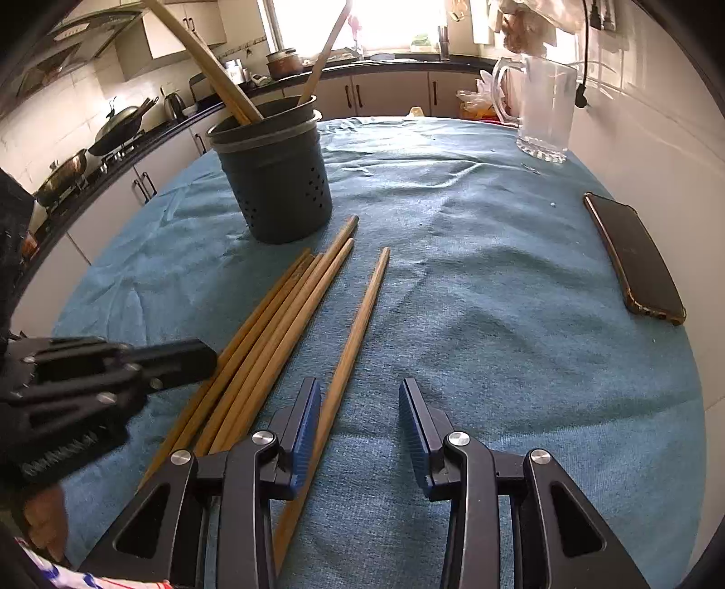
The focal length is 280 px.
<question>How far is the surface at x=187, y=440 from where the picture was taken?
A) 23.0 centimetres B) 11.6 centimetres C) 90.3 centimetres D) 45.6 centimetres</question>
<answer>B</answer>
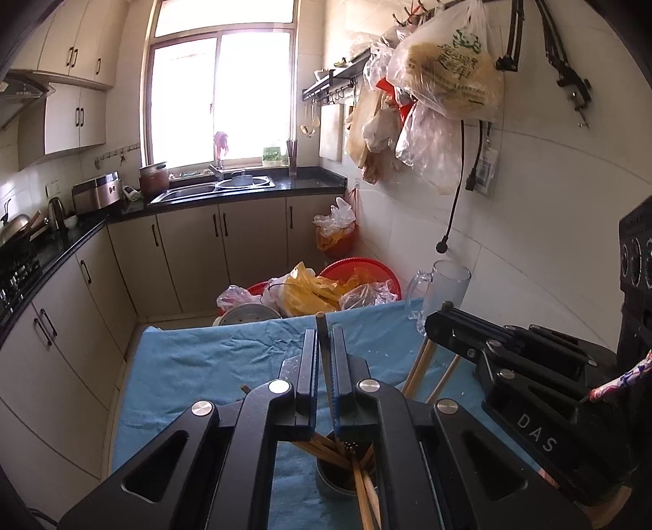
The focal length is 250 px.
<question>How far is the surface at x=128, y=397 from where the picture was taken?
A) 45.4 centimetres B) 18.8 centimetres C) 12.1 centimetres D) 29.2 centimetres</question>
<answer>D</answer>
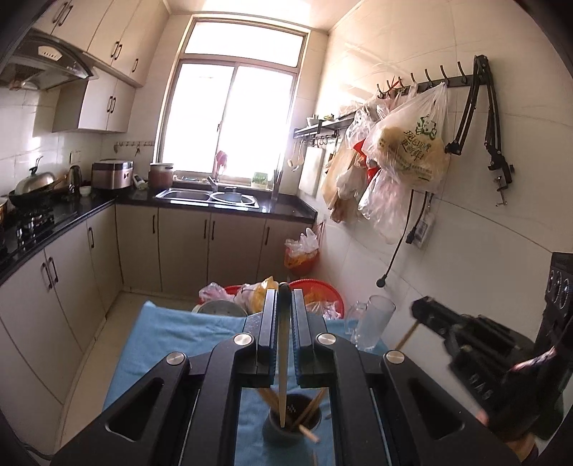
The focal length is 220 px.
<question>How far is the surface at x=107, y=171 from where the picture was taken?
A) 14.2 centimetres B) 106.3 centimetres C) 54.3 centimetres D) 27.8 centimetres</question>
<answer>B</answer>
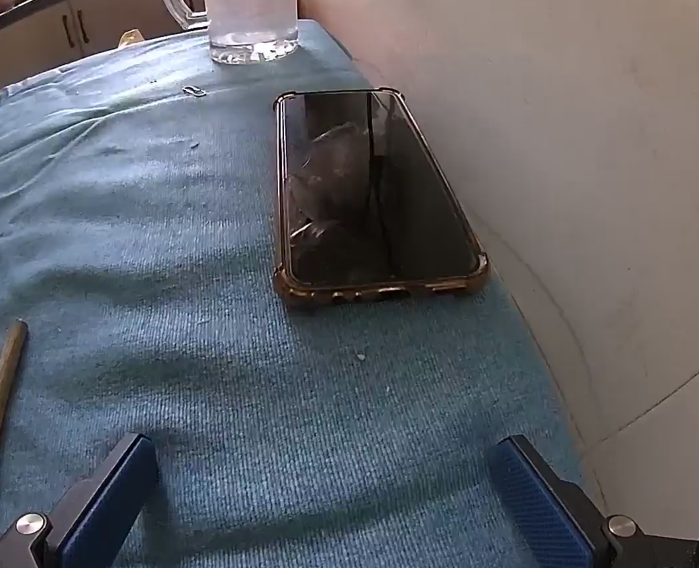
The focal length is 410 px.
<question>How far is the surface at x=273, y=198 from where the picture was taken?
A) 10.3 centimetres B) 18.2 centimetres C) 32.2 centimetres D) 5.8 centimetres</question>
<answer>B</answer>
